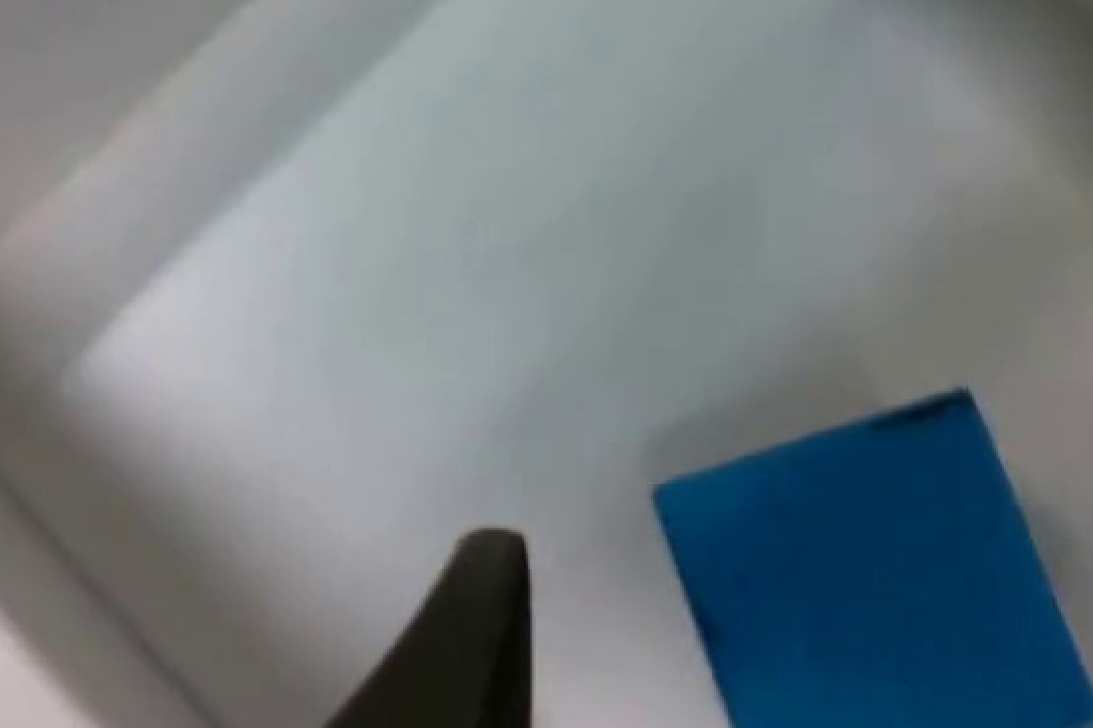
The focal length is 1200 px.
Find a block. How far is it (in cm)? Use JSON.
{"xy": [873, 560], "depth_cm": 16.1}
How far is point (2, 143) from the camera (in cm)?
22.9
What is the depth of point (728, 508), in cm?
16.4
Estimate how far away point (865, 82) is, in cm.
23.9
